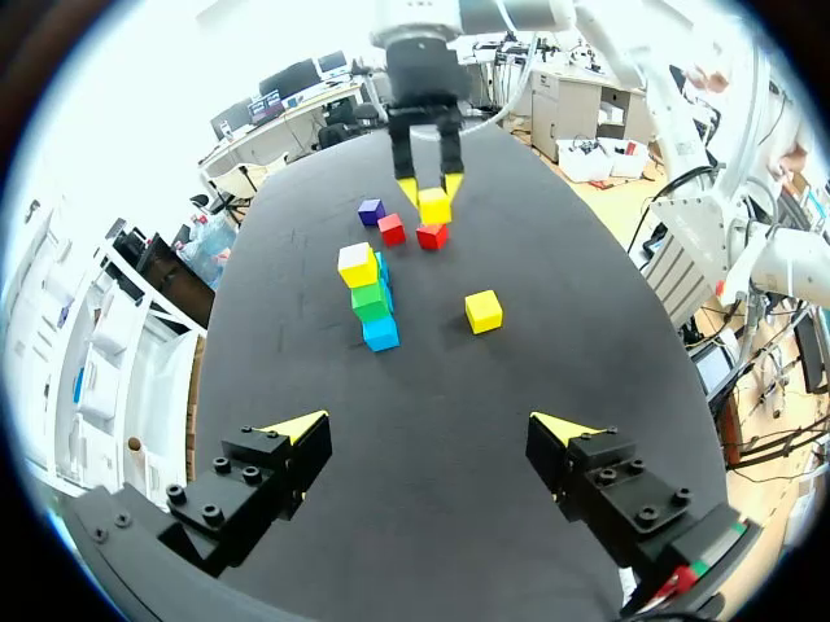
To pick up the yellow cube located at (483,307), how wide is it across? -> 1.4 in
